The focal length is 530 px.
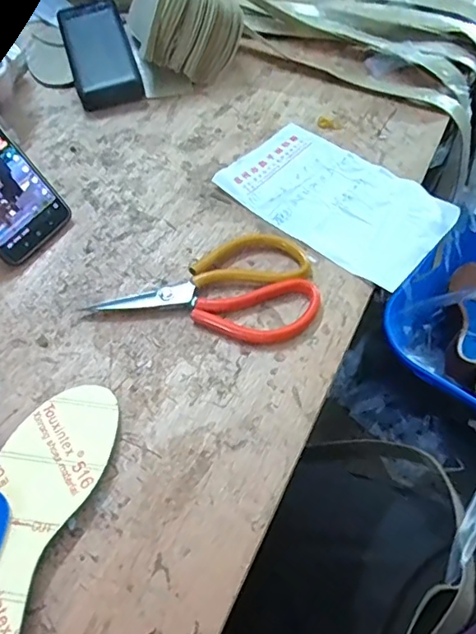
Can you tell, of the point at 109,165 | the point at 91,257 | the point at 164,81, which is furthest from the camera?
the point at 164,81

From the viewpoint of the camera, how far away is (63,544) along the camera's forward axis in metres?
0.35

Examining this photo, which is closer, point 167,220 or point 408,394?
point 167,220

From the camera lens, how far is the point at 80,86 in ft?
1.96

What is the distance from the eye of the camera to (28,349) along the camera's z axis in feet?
1.41

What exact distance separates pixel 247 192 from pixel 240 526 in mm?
309

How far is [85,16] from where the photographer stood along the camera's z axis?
2.074ft

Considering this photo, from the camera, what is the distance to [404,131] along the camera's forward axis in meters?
0.56

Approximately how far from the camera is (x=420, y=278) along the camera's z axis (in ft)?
3.71

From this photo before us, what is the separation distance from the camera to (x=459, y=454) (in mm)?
1062

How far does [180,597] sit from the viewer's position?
32.7cm

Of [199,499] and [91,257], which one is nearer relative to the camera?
[199,499]

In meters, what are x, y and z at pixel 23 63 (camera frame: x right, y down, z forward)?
(-0.263, -0.310, 0.652)

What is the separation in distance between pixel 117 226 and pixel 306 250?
0.586ft

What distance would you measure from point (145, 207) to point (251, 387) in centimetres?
21.9

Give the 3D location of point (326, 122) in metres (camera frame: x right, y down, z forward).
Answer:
(0.096, -0.211, 0.574)

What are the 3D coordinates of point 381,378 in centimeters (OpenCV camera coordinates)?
(31.2, 13.4, 115.6)

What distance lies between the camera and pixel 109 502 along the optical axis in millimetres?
361

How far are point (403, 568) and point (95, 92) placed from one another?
56.4 centimetres

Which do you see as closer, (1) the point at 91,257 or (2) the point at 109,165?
(1) the point at 91,257

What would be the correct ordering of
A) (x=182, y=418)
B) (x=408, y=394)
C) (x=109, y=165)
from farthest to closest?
(x=408, y=394)
(x=109, y=165)
(x=182, y=418)

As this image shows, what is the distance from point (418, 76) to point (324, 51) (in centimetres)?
12.4

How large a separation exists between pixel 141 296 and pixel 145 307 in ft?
0.04
